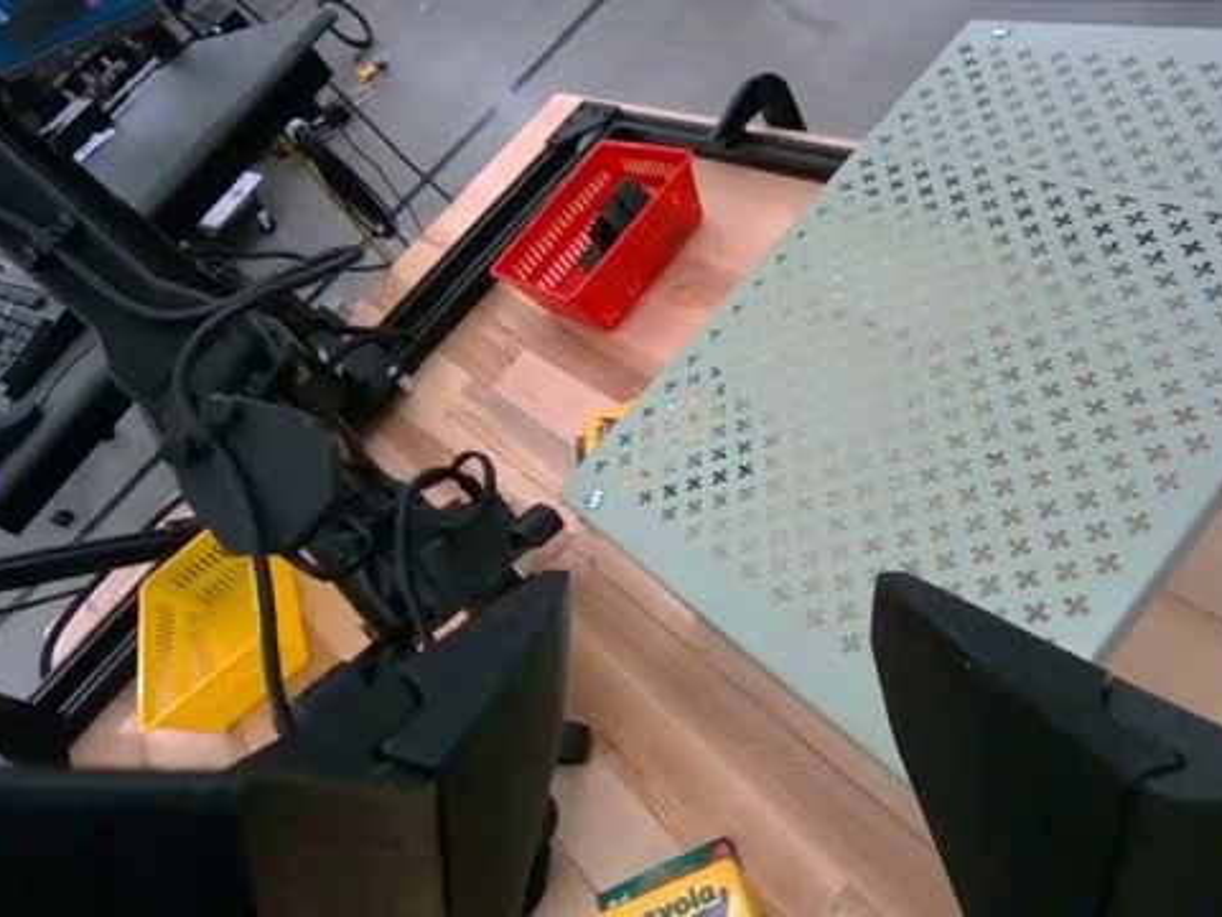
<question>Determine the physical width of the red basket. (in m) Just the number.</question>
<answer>0.158</answer>
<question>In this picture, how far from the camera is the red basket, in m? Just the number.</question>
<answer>0.610</answer>
